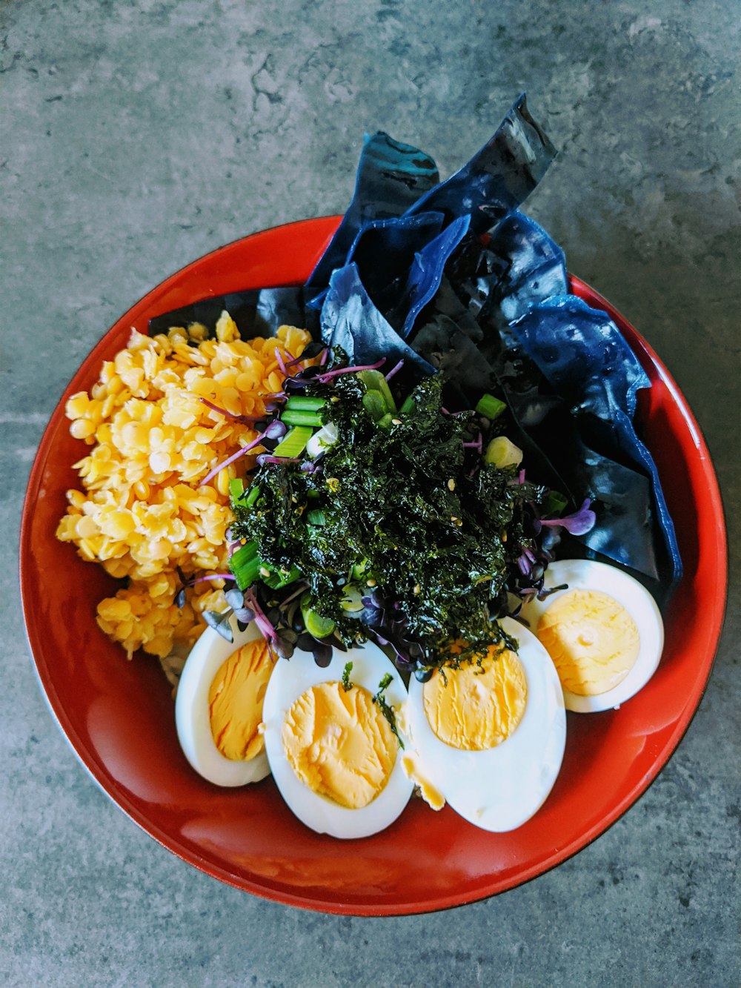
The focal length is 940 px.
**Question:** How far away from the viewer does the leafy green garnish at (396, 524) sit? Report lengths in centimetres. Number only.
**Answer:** 25.8

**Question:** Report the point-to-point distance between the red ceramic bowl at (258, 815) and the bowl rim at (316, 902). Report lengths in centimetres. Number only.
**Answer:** 3.0

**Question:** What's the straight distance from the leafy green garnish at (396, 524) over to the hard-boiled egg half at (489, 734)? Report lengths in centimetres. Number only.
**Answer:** 7.1

